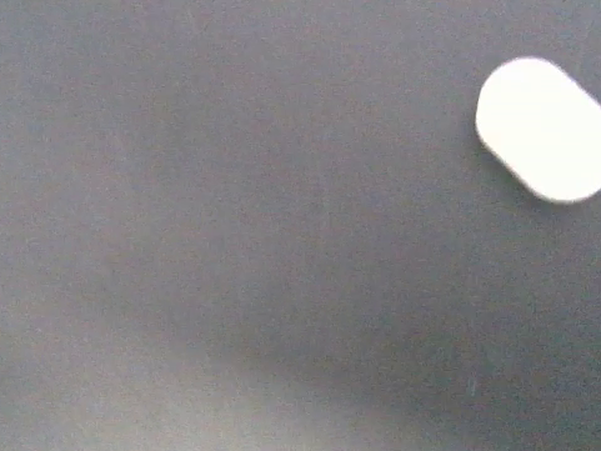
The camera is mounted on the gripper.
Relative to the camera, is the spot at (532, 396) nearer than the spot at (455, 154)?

yes

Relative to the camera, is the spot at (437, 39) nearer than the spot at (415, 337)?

no

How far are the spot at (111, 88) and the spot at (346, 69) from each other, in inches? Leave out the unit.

5.1

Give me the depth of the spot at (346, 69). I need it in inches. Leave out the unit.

11.8

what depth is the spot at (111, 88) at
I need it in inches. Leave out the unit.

11.8

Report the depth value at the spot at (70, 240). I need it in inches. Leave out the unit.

10.5

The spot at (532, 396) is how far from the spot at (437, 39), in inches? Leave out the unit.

7.3

